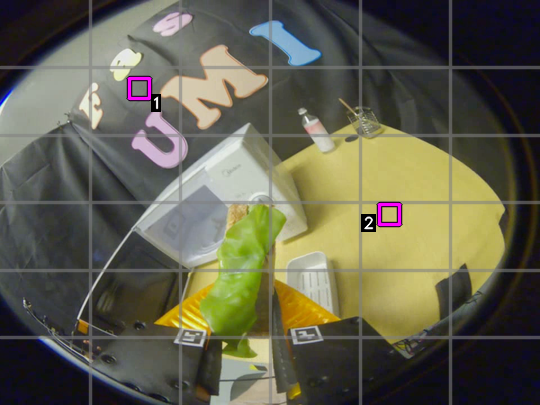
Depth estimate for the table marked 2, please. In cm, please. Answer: 29.1
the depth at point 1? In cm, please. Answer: 48.1
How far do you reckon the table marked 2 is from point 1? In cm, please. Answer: 100.8
